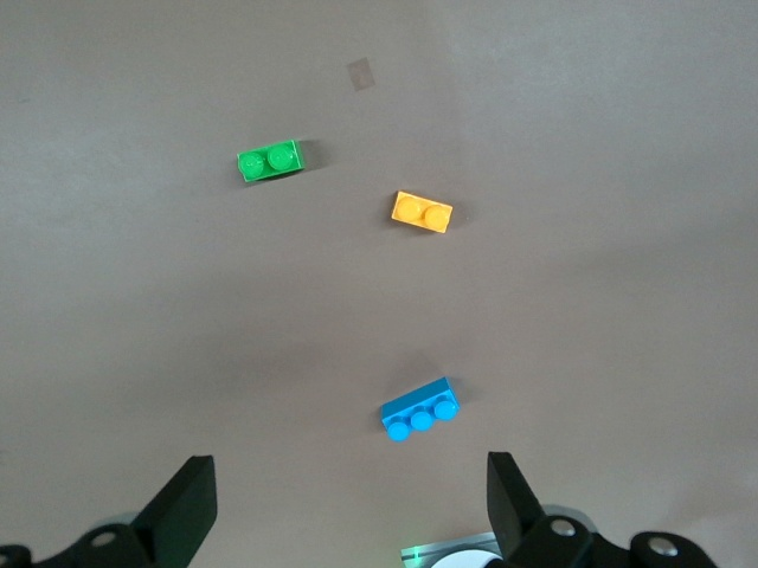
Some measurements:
If the camera image were flipped horizontally, on which side of the green two-stud brick @ (272, 160) would the blue three-stud brick @ (421, 408) appear, right or left?
A: right B: left
=> B
If you numbered the blue three-stud brick @ (421, 408) and the green two-stud brick @ (272, 160) from right to left, which would get number 1: the green two-stud brick @ (272, 160) or the blue three-stud brick @ (421, 408)?
A: the blue three-stud brick B: the green two-stud brick
=> A
With pixel rows counted downward from the top edge, which has the larger row number, the green two-stud brick @ (272, 160) or the blue three-stud brick @ (421, 408)?
A: the green two-stud brick B: the blue three-stud brick
=> B
